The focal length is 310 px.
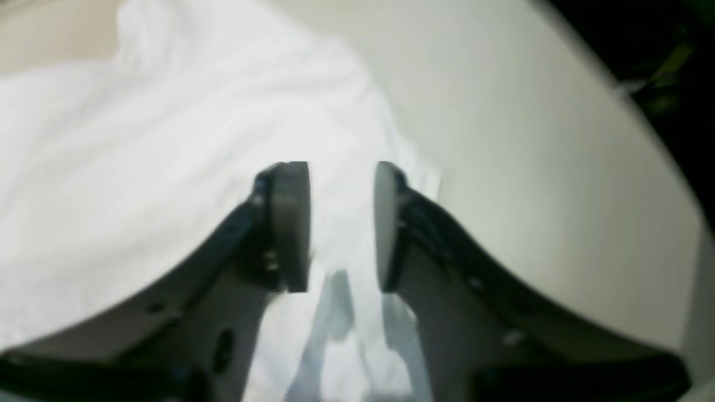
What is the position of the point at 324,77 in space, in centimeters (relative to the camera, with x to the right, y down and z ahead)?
(-3.3, -12.2, 30.2)

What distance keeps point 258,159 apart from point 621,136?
32.3 cm

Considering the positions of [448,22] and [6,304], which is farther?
[448,22]

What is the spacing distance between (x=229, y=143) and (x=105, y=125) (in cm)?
11.8

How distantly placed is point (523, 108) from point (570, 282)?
161mm

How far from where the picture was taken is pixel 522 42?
0.32 m

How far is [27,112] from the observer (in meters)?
0.28

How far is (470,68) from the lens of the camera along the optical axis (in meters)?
0.31

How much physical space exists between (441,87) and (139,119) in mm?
283

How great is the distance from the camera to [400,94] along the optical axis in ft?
0.96

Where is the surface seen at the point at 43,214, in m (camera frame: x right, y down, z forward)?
(-0.248, 0.010, 0.238)

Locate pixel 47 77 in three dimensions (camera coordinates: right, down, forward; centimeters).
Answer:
(-31.1, -12.4, 30.1)

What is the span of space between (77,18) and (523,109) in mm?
487

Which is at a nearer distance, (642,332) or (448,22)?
(642,332)

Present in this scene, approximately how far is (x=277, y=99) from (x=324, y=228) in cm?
14.0

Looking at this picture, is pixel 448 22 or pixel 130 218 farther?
pixel 448 22

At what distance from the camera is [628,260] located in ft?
0.74

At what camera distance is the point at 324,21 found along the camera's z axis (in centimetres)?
33.7

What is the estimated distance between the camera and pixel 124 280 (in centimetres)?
21.7

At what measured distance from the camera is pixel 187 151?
26.4 cm

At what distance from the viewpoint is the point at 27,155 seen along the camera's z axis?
0.26 metres
